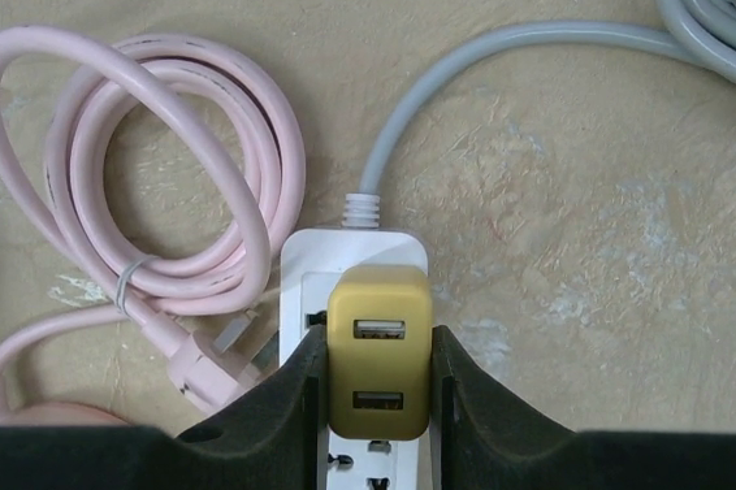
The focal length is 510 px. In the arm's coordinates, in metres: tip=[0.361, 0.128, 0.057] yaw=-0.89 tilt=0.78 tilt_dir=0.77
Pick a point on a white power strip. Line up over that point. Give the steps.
White power strip: pixel (372, 475)
Where the gripper would land: (381, 337)
Error right in the picture ≈ -0.007 m
Error up in the picture ≈ -0.053 m
Picture right, in the arm's axes = (cos(yaw), sin(yaw)) = (cos(-0.89), sin(-0.89)) = (0.629, -0.777)
Picture up, in the arm's axes = (-sin(yaw), cos(yaw)) = (0.777, 0.629)
Move = error right × picture right + error up × picture up = -0.007 × (0.629, -0.777) + (-0.053) × (0.777, 0.629) = (-0.046, -0.028) m
Target = tip + move = (0.361, 0.128) + (-0.046, -0.028) = (0.315, 0.100) m
Length of the move = √((-0.046)² + (-0.028)²) = 0.054 m
Lined up to begin with (within 0.02 m)? 0.054 ≥ 0.02, so no
